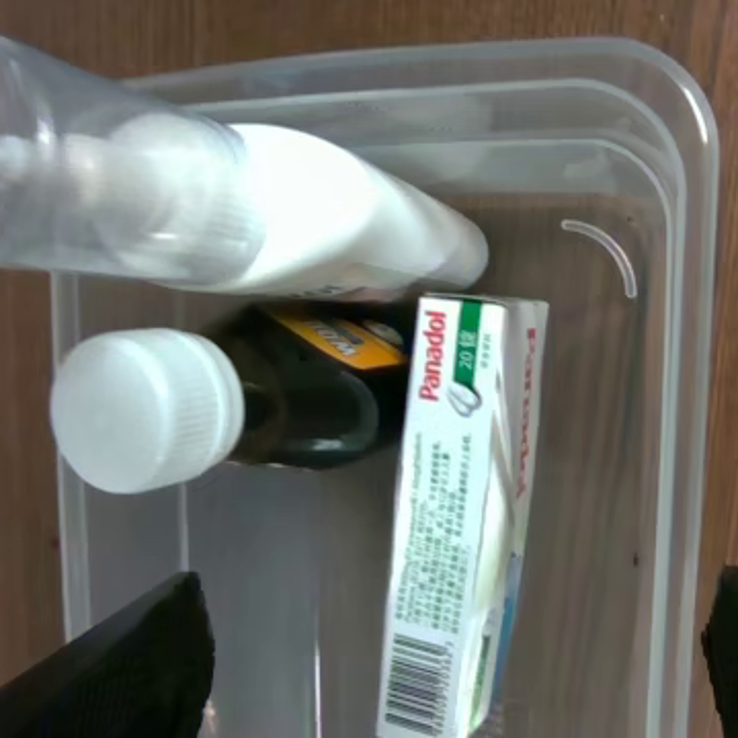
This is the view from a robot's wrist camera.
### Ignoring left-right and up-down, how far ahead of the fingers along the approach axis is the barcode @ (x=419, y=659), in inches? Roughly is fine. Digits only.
2

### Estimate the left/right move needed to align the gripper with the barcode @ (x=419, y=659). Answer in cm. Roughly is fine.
1 to the left

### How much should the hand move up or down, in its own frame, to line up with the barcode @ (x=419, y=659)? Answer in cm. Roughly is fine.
7 down

